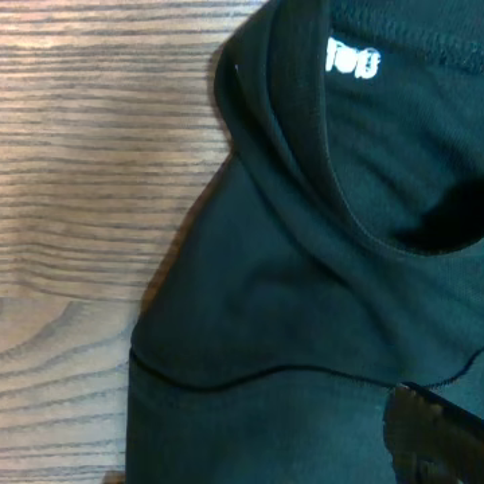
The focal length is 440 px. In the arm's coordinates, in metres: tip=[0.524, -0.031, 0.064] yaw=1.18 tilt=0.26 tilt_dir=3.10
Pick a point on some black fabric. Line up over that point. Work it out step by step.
Black fabric: at (393, 260)
Where the gripper would land: (195, 299)
Offset right in the picture ≈ 0.067 m
Offset up in the picture ≈ 0.017 m
Picture right, in the arm's axes = (cos(yaw), sin(yaw)) = (cos(1.18), sin(1.18)) = (0.381, 0.925)
Picture up, in the arm's axes = (-sin(yaw), cos(yaw)) = (-0.925, 0.381)
Move = offset right * picture right + offset up * picture up = 0.067 * (0.381, 0.925) + 0.017 * (-0.925, 0.381) = (0.010, 0.068) m
Goal = tip + move = (0.524, -0.031) + (0.010, 0.068) = (0.534, 0.037) m
Length of the move = sqrt(0.010^2 + 0.068^2) = 0.069 m
Lined up to begin with (within 0.02 m)? 0.069 >= 0.02, so no
